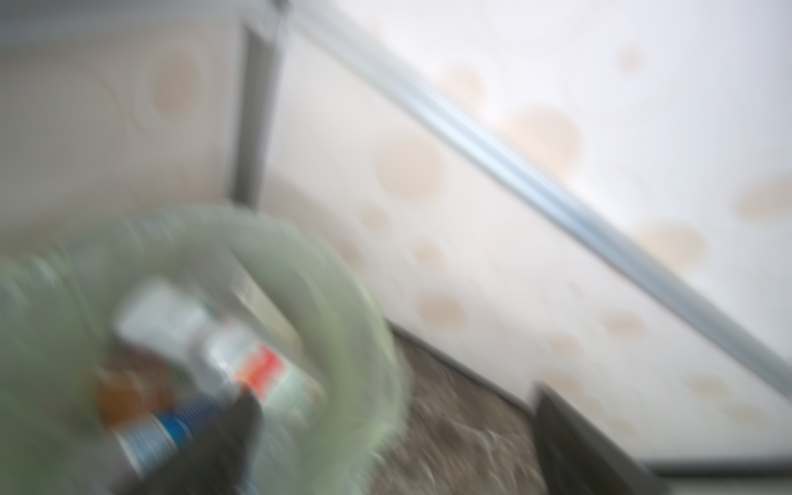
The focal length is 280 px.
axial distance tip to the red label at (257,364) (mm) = 113
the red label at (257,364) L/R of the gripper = left
